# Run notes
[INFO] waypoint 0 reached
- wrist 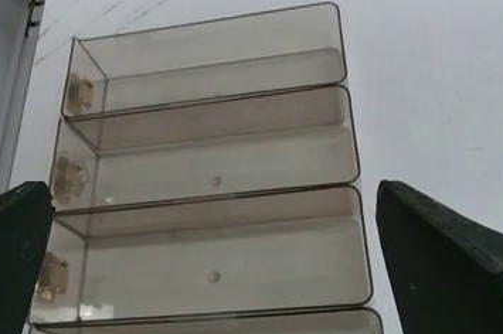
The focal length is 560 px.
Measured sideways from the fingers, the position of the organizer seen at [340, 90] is 9.2 cm right.
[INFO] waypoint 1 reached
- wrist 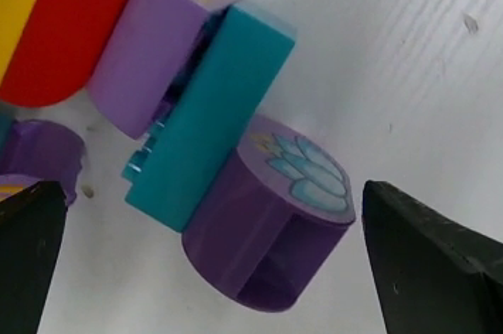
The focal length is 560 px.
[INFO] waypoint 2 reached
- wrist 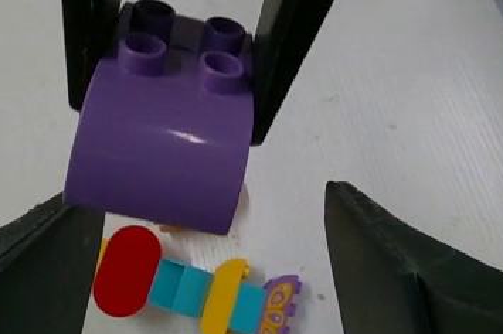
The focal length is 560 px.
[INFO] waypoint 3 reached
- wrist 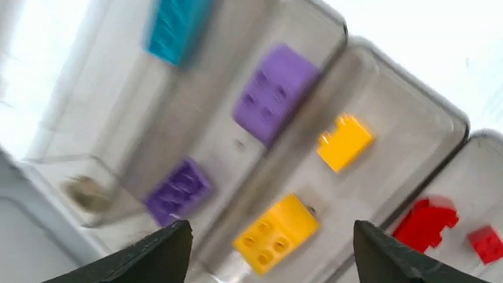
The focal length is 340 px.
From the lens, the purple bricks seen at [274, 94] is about 21.2 cm away.
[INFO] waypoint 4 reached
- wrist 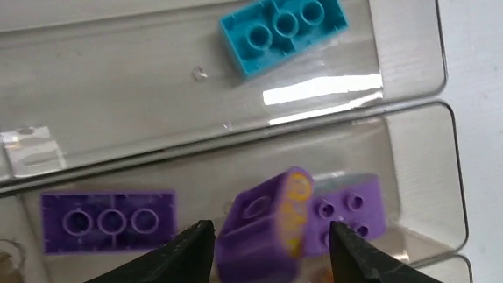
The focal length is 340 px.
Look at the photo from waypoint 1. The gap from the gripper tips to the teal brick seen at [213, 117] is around 2.4 cm.
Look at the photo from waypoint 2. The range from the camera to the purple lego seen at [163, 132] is 10.2 cm.
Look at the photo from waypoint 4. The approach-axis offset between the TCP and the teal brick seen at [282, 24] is 10.1 cm.
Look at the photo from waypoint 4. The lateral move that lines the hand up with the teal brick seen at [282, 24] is 0.6 cm right.
